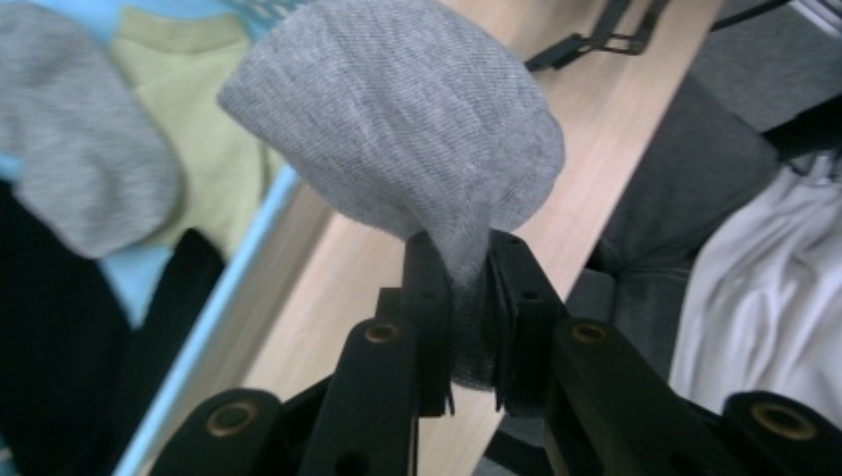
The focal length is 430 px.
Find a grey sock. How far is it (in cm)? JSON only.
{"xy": [390, 98], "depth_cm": 9.3}
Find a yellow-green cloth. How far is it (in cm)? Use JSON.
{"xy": [177, 54], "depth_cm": 24.2}
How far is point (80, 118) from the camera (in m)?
0.23
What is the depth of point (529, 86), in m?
0.10
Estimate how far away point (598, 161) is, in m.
0.30
